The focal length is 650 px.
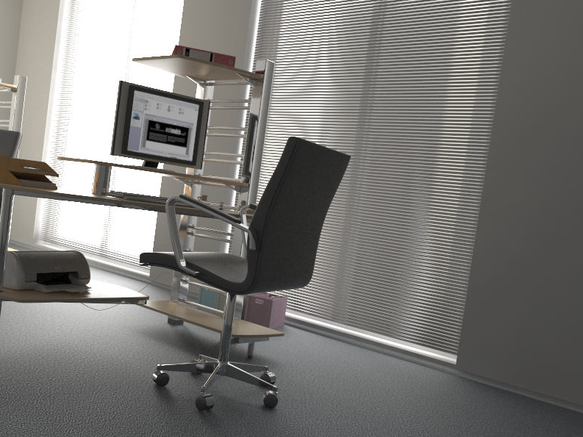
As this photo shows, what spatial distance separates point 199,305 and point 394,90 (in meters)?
1.78

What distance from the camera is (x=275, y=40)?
4.78 m

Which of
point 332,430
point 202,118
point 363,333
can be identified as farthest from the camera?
point 363,333

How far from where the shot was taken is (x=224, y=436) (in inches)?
85.5

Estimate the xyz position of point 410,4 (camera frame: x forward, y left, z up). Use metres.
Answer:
(4.07, -0.73, 1.31)

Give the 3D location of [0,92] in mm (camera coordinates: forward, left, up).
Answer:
(7112, 3179, 1371)

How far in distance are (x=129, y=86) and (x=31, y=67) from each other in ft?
14.1

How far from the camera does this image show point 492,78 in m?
3.68

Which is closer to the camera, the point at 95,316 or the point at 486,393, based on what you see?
the point at 486,393

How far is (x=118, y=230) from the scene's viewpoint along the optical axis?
6068 mm

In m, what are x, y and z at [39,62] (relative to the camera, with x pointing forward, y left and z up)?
(6.88, 2.66, 1.64)

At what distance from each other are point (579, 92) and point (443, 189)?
2.90ft

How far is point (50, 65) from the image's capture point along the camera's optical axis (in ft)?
22.1

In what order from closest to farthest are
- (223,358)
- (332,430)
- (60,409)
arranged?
(60,409), (332,430), (223,358)

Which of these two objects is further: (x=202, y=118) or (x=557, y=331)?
(x=202, y=118)

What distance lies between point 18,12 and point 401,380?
609 cm

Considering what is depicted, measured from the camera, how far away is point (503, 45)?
3.65m

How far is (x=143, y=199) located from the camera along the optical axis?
2800 mm

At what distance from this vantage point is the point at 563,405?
3.20 m

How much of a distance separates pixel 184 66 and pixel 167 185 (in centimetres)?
200

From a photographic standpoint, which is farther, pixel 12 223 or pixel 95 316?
pixel 12 223

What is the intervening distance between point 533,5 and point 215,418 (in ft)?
8.76

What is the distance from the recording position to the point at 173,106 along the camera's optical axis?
11.3 feet
